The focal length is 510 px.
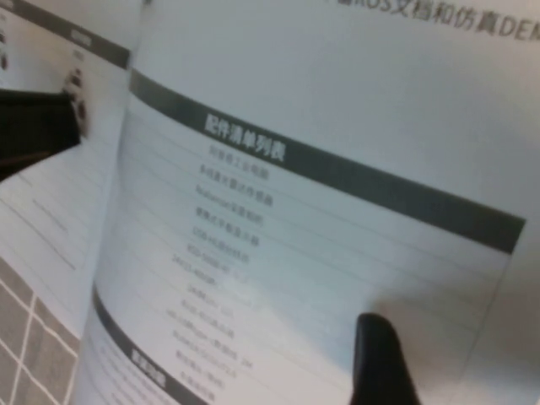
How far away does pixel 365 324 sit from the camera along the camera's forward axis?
0.108 metres

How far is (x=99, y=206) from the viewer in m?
0.222

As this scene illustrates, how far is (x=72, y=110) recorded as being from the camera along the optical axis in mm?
219

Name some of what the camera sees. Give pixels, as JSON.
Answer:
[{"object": "page", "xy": [321, 220]}]
